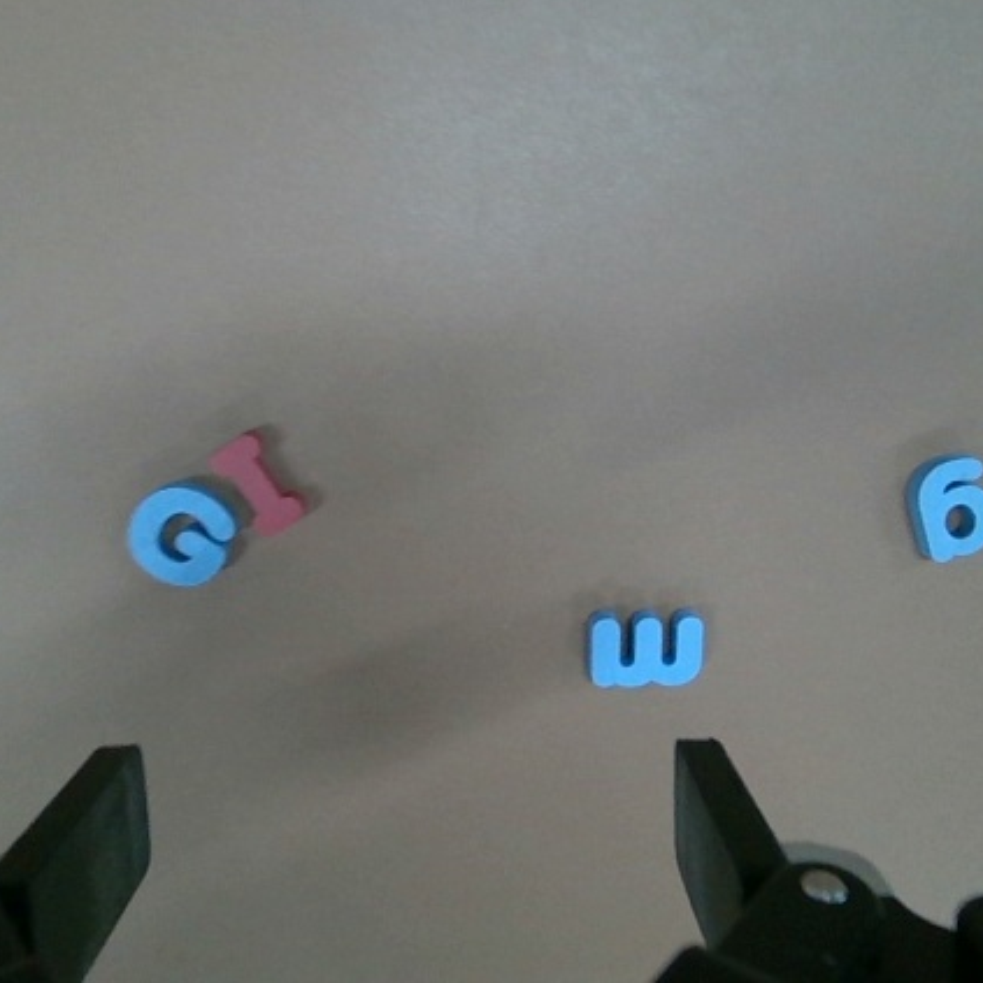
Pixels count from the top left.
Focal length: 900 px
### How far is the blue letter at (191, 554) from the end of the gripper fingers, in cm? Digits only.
14.0

